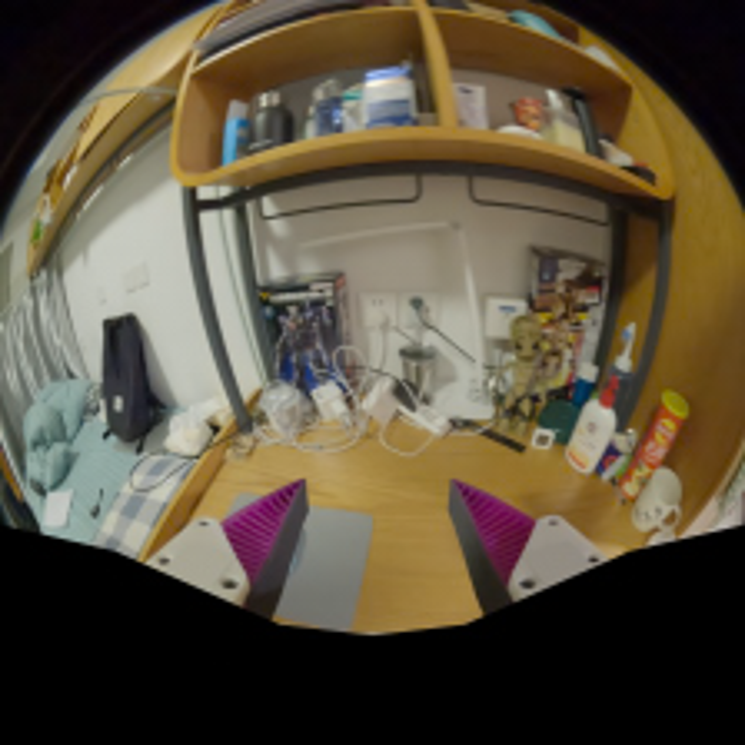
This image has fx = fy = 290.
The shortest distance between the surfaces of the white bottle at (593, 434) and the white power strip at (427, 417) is 24.6 cm.
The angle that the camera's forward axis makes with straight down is 59°.
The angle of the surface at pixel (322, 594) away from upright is 90°.
